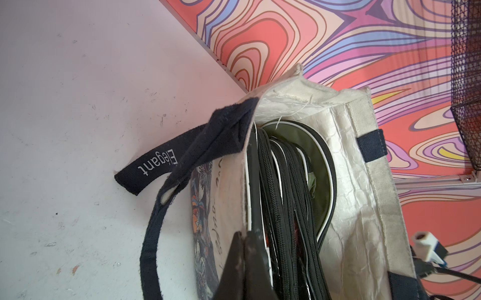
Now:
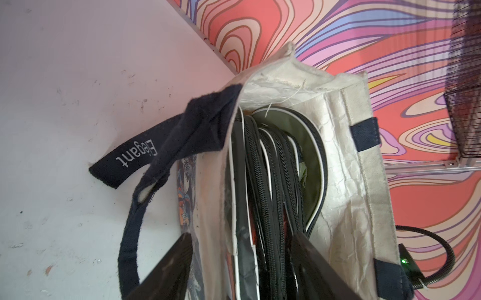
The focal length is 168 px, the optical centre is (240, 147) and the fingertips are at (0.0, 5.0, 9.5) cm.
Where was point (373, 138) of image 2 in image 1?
[379, 149]
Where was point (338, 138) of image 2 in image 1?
[345, 149]
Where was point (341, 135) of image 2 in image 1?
[348, 147]
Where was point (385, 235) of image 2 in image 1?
[398, 247]
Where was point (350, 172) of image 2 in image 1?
[359, 183]
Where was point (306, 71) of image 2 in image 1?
[313, 88]
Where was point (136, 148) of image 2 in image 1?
[157, 158]
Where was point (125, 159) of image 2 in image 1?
[146, 168]
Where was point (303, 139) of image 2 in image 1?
[312, 150]
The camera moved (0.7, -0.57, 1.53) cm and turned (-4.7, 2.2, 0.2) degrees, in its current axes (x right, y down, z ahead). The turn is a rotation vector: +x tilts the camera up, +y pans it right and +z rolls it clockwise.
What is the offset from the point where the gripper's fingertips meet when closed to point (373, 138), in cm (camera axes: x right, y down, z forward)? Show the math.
In image 1: (379, 149)
Lens distortion: small
Corrected for the turn = (379, 149) rotated by (4.7, -2.2, -0.2) degrees = (369, 135)
Disparity in x = 369 − 373 = -4 px, too small to triangulate
Depth by eye ≈ 20.6 cm
Right of the camera = (x − centre x) × depth / focal length = (373 − 240) × 20.6 / 168 = 16.3 cm
Down from the camera = (y − centre y) × depth / focal length = (138 − 147) × 20.6 / 168 = -1.1 cm
From the fingertips = (right, down, depth) − fingertips = (16.3, -1.1, 20.6) − (0.0, 5.0, 9.5) = (16.3, -6.1, 11.1) cm
Between the fingers? no
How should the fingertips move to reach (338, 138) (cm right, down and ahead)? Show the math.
In image 1: (345, 149)
Lens distortion: small
Corrected for the turn = (345, 149) rotated by (4.7, -2.2, -0.2) degrees = (336, 135)
Disparity in y = 135 − 138 = -3 px, too small to triangulate
Depth by eye ≈ 21.7 cm
Right of the camera = (x − centre x) × depth / focal length = (338 − 240) × 21.7 / 168 = 12.7 cm
Down from the camera = (y − centre y) × depth / focal length = (138 − 147) × 21.7 / 168 = -1.2 cm
From the fingertips = (right, down, depth) − fingertips = (12.7, -1.2, 21.7) − (0.0, 5.0, 9.5) = (12.7, -6.2, 12.2) cm
Between the fingers? no
